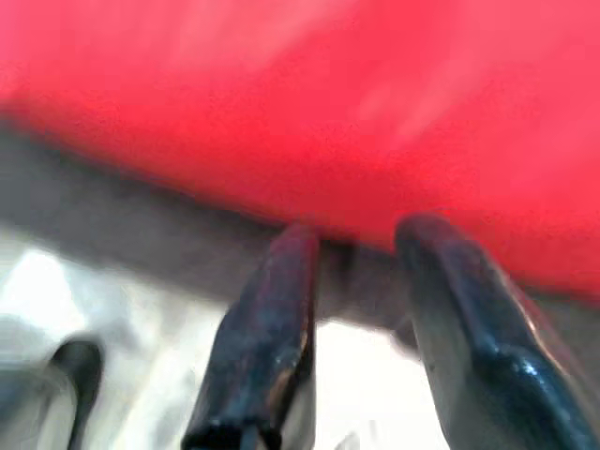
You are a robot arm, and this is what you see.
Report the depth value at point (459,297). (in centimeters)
6 centimeters

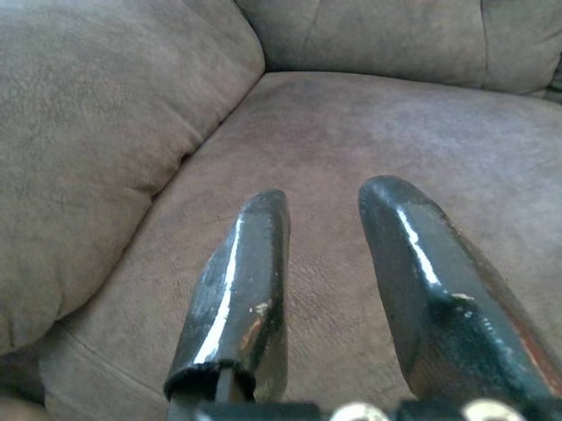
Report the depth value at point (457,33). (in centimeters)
51 centimeters

